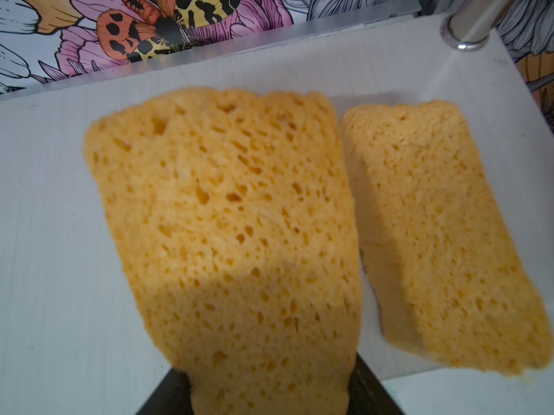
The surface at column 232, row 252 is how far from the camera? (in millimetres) 60 mm
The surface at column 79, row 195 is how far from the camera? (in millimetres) 139 mm
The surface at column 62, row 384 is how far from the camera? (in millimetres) 109 mm
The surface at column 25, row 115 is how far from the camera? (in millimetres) 156 mm
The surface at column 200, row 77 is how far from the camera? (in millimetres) 163 mm
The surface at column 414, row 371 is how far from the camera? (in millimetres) 110 mm
